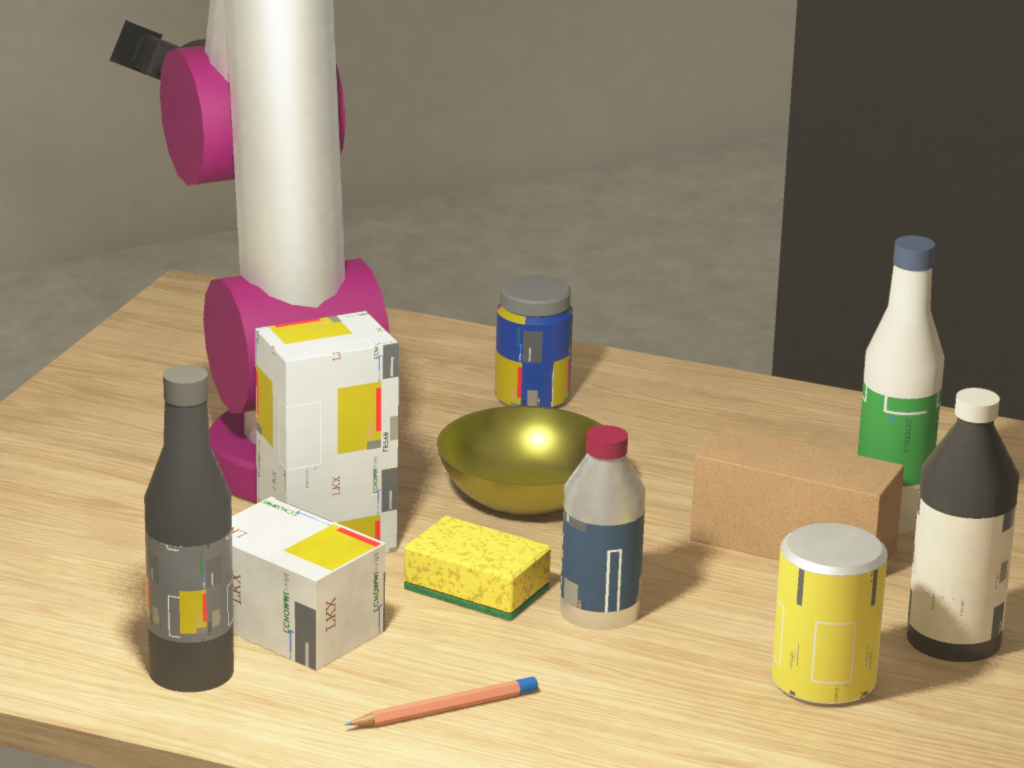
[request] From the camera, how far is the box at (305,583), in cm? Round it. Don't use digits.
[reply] Two hundred fifteen centimetres.
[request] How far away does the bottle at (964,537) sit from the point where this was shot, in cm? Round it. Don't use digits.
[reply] Two hundred sixteen centimetres.
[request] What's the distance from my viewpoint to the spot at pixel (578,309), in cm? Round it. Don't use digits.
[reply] Four hundred ninety-three centimetres.
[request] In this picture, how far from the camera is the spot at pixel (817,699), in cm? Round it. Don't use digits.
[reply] Two hundred fourteen centimetres.
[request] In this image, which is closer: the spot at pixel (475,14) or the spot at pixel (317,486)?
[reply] The spot at pixel (317,486).
